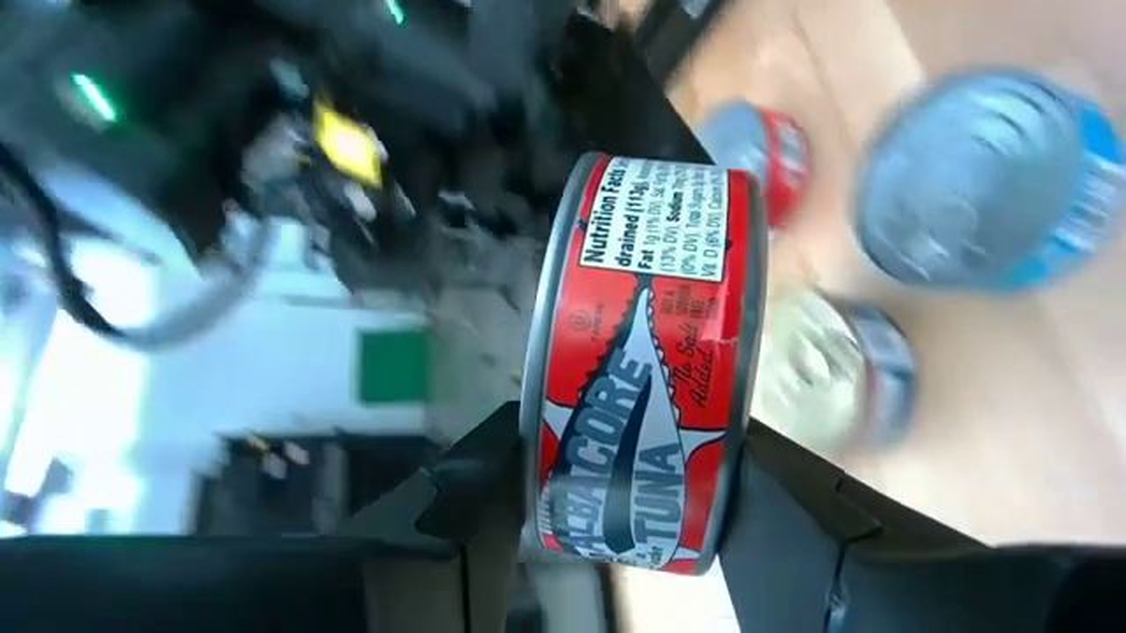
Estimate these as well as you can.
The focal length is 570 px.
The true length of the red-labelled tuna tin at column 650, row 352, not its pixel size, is 7.0 cm.
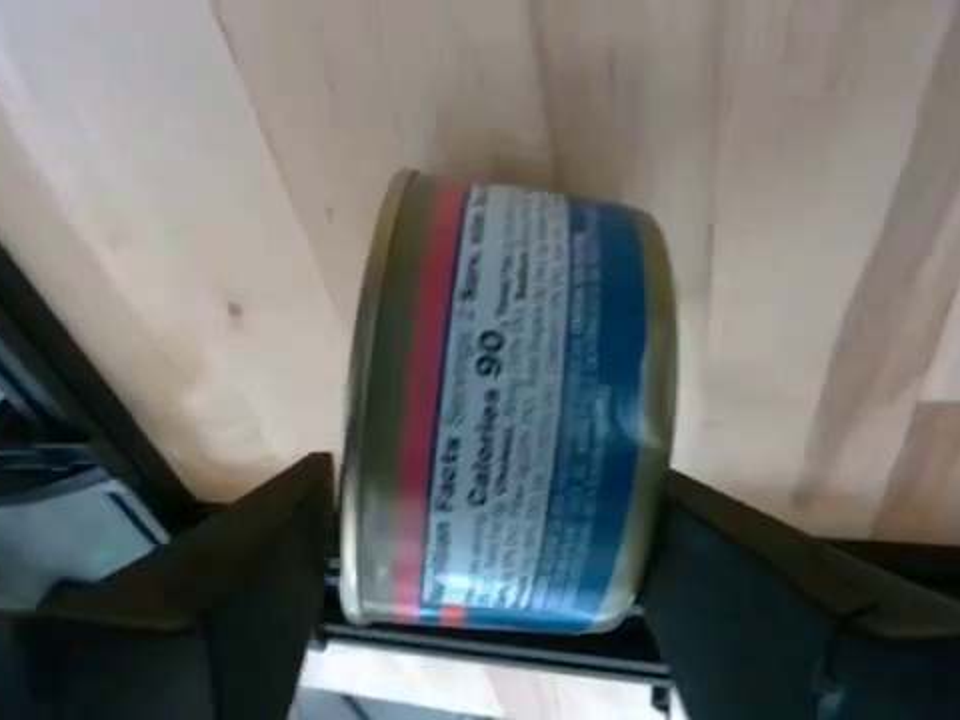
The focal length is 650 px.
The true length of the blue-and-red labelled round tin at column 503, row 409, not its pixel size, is 6.6 cm.
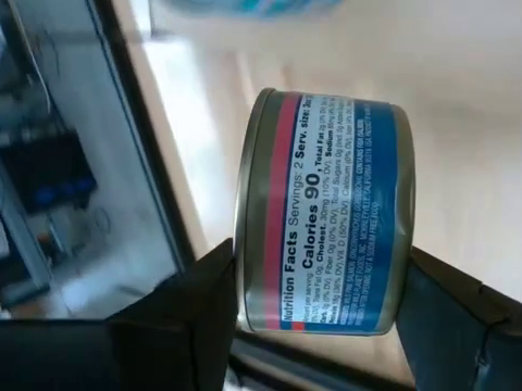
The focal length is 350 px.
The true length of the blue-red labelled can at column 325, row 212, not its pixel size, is 7.1 cm.
